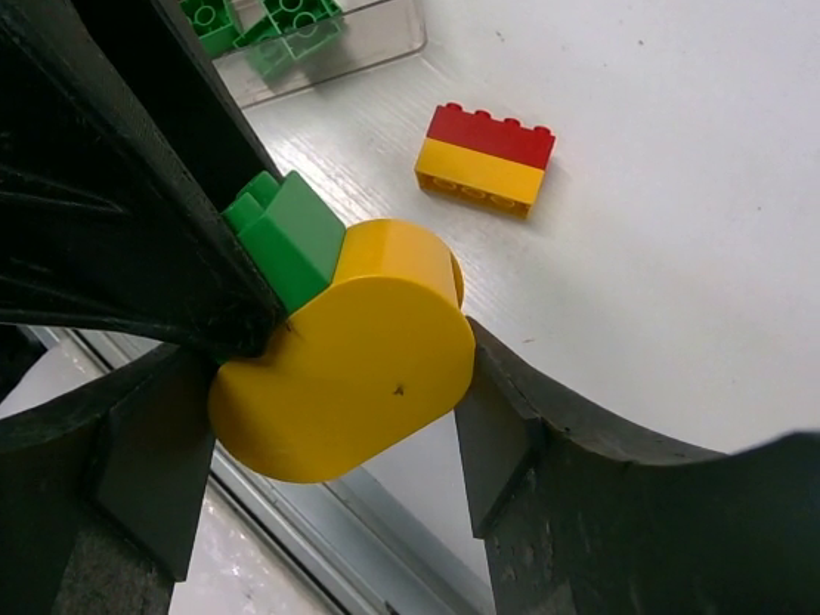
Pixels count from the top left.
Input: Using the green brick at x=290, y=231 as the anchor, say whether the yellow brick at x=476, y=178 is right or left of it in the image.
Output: right
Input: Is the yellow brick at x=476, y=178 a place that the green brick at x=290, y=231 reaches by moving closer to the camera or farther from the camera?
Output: farther
